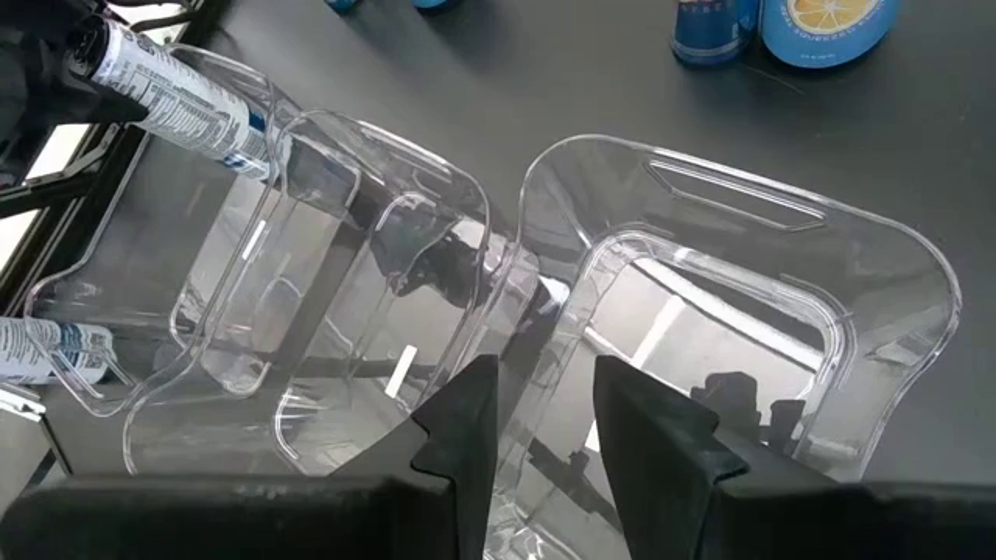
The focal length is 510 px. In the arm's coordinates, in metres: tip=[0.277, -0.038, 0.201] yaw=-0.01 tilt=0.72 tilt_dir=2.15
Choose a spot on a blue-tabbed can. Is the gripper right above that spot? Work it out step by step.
Blue-tabbed can: at (721, 25)
Going straight down, the gripper lands at: (677, 386)
Offset right in the picture ≈ 0.044 m
Offset up in the picture ≈ 0.197 m
Picture right, in the arm's axes = (cos(yaw), sin(yaw)) = (cos(-0.01), sin(-0.01)) = (1.000, -0.010)
Picture up, in the arm's axes = (-sin(yaw), cos(yaw)) = (0.010, 1.000)
Move = offset right * picture right + offset up * picture up = 0.044 * (1.000, -0.010) + 0.197 * (0.010, 1.000) = (0.046, 0.197) m
Target = tip + move = (0.277, -0.038) + (0.046, 0.197) = (0.323, 0.159) m
Distance to move = sqrt(0.046^2 + 0.197^2) = 0.202 m
Lined up (within 0.02 m)? 0.202 >= 0.02, so no
